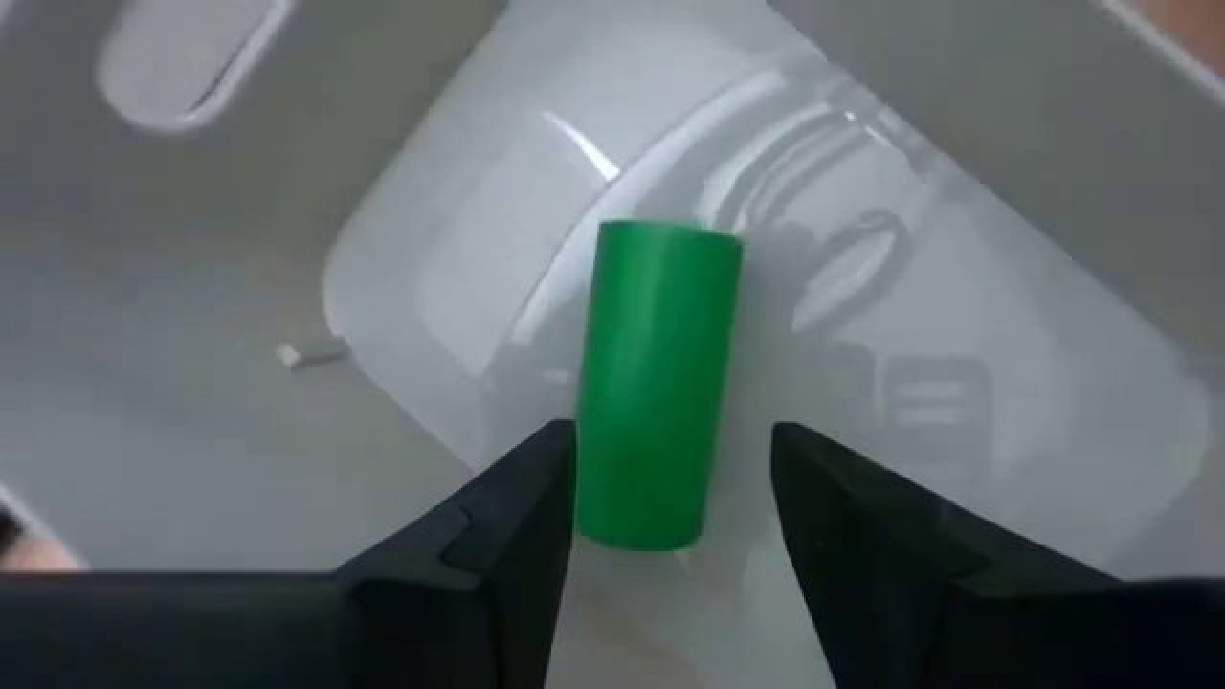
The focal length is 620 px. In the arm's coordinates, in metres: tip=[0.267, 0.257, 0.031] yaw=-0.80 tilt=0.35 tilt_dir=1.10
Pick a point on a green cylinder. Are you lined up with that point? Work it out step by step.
Green cylinder: pixel (657, 383)
Where the gripper would land: (676, 448)
Error right in the image ~ -0.004 m
Error up in the image ~ 0.013 m
Image right, in the arm's axes = (cos(yaw), sin(yaw)) = (cos(-0.80), sin(-0.80)) = (0.697, -0.717)
Image up, in the arm's axes = (-sin(yaw), cos(yaw)) = (0.717, 0.697)
Move = error right * image right + error up * image up = -0.004 * (0.697, -0.717) + 0.013 * (0.717, 0.697) = (0.007, 0.012) m
Target = tip + move = (0.267, 0.257) + (0.007, 0.012) = (0.274, 0.269) m
Length of the move = sqrt(0.007**2 + 0.012**2) = 0.014 m
Lined up (within 0.02 m)? 0.014 < 0.02, so yes
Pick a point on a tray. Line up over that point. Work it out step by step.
Tray: pixel (441, 328)
Where the gripper would land: (676, 448)
Error right in the image ~ -0.058 m
Error up in the image ~ 0.024 m
Image right, in the arm's axes = (cos(yaw), sin(yaw)) = (cos(-0.80), sin(-0.80)) = (0.697, -0.717)
Image up, in the arm's axes = (-sin(yaw), cos(yaw)) = (0.717, 0.697)
Move = error right * image right + error up * image up = -0.058 * (0.697, -0.717) + 0.024 * (0.717, 0.697) = (-0.023, 0.058) m
Target = tip + move = (0.267, 0.257) + (-0.023, 0.058) = (0.244, 0.315) m
Length of the move = sqrt((-0.023)**2 + 0.058**2) = 0.062 m
Lined up before the move (within 0.02 m)? 0.062 >= 0.02, so no
